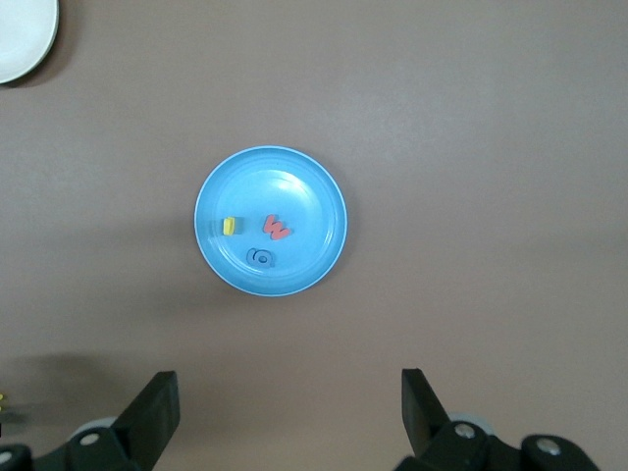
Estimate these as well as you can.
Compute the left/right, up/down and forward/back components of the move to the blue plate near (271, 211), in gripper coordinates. 4.5cm left, 5.4cm up, 35.2cm forward
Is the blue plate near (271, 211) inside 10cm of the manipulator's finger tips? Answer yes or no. no
